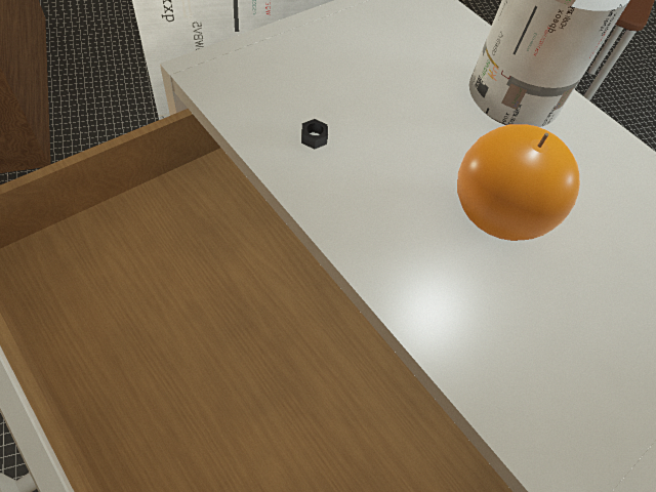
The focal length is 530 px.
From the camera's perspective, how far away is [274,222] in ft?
1.517

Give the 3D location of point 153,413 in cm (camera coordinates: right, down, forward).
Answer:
(-12.0, 11.5, 36.8)

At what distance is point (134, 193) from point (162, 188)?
2.3 cm

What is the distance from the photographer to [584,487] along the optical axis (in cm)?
28.8

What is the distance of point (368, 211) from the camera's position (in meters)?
0.374

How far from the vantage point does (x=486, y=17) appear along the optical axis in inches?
95.39

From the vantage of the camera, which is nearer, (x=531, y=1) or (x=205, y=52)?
(x=531, y=1)

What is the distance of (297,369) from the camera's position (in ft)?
1.295

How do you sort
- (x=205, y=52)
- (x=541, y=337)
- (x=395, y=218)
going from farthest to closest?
(x=205, y=52), (x=395, y=218), (x=541, y=337)

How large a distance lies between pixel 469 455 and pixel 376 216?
18.0cm

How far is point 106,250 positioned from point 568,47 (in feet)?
1.237

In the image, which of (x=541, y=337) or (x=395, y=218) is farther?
(x=395, y=218)

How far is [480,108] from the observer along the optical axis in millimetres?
435

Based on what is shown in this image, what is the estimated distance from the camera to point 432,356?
320 mm

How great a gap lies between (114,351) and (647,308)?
0.372m

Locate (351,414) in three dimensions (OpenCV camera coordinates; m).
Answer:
(0.017, 0.120, 0.381)

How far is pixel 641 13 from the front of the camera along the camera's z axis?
173.5 cm

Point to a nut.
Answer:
(314, 128)
